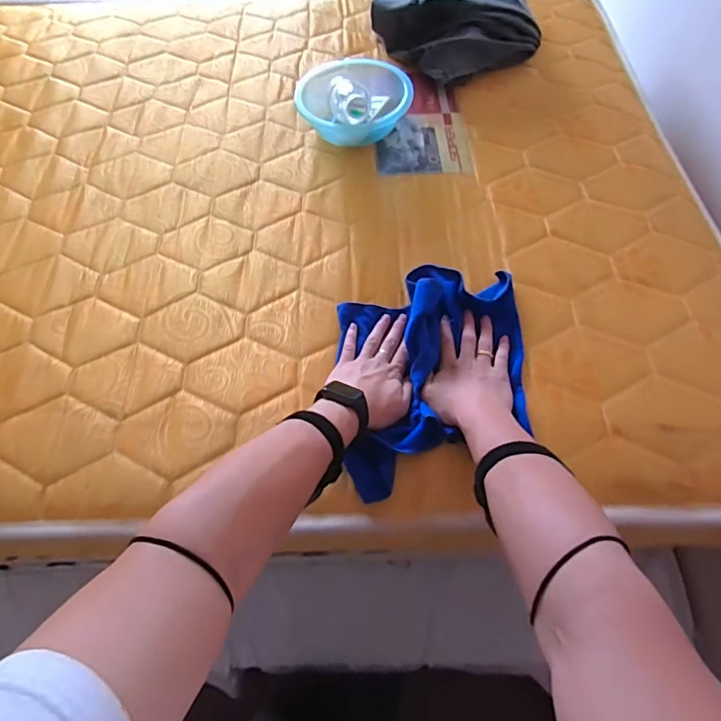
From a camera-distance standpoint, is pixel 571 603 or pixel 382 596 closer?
pixel 571 603

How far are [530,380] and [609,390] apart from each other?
9.5cm

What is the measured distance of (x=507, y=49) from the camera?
35.30 inches

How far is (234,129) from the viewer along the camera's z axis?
85.0 cm

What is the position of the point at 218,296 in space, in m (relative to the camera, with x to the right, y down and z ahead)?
(-0.207, -0.094, 0.687)

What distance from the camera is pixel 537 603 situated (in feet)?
1.15

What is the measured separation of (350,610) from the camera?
1.07 meters

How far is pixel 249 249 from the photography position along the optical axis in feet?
2.40

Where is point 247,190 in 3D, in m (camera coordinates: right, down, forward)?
(-0.193, -0.289, 0.789)

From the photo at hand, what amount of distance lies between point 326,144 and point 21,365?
596mm

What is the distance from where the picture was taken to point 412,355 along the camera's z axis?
2.035 feet

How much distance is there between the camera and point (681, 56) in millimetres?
1151

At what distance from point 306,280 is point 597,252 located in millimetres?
429

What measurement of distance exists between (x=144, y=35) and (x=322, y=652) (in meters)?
1.38

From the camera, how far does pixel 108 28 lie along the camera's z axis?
0.99 m

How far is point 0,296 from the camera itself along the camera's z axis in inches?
26.59

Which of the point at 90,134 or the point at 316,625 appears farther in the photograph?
the point at 316,625

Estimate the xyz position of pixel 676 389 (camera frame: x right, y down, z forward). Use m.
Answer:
(0.393, 0.034, 0.623)

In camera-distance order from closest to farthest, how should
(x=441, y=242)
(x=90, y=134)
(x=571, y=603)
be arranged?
(x=571, y=603)
(x=441, y=242)
(x=90, y=134)

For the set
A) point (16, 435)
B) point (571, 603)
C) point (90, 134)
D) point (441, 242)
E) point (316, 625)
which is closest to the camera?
point (571, 603)

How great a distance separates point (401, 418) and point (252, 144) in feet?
1.88

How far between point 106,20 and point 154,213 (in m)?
0.61

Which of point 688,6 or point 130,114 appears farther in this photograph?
point 688,6
